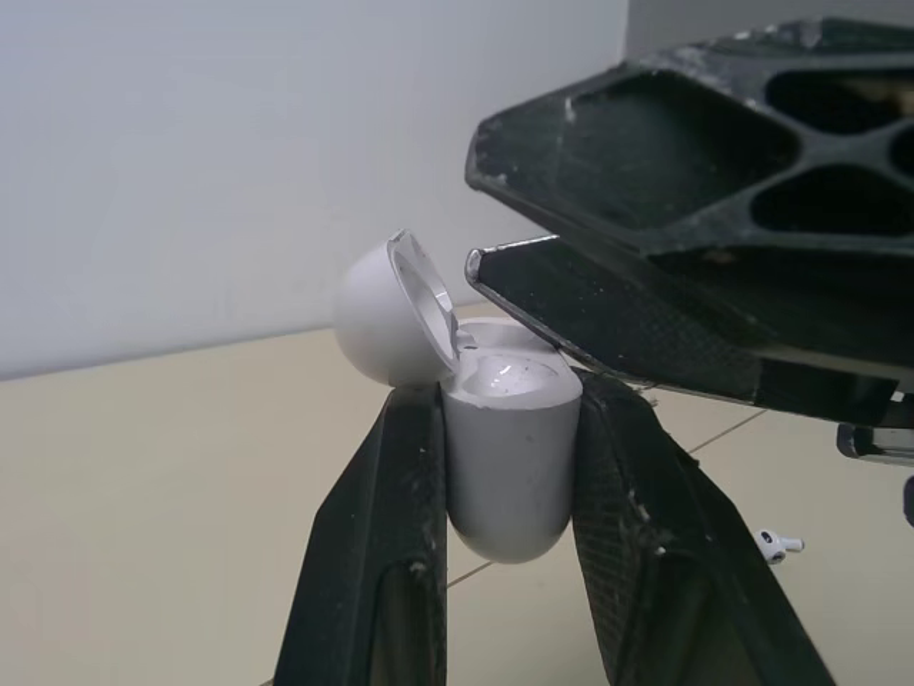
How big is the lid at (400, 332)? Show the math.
Actual size ≈ 2.0 cm
Edges: (363, 257), (425, 382)
Apparent size = sqrt((425 - 363)^2 + (382 - 257)^2) = 140 px
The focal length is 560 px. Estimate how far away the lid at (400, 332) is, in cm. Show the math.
Distance = focal length * actual size / apparent size = 560 * 2.0 / 140 = 8.0 cm
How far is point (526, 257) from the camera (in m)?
0.099
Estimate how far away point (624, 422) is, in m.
0.074
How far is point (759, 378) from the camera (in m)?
0.091
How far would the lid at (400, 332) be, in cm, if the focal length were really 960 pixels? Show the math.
Distance = focal length * actual size / apparent size = 960 * 2.0 / 140 = 13.7 cm
